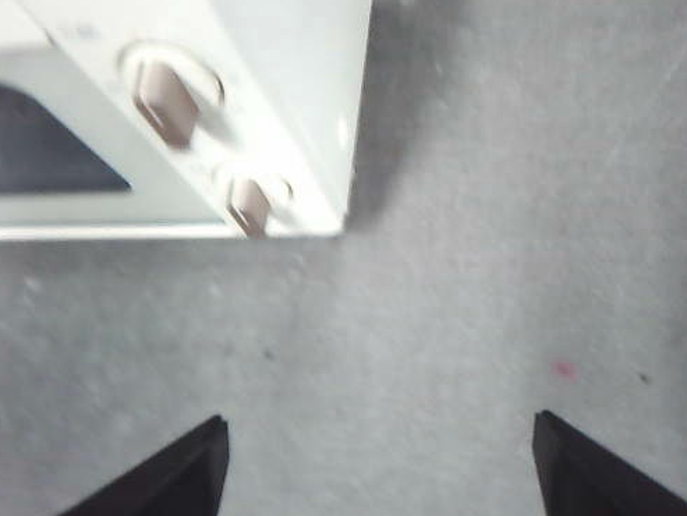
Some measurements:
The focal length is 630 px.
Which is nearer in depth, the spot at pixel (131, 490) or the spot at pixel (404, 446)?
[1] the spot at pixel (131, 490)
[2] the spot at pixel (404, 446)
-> 1
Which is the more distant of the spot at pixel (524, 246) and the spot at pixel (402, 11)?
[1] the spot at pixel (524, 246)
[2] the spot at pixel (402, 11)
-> 2
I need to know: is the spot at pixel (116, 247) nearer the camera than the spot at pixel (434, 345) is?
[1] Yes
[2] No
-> 2
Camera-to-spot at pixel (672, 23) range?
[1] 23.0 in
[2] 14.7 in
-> 2
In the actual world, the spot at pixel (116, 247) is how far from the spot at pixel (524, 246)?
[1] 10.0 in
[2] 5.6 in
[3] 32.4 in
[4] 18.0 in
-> 1
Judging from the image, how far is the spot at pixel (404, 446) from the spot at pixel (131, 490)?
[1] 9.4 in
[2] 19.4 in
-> 1
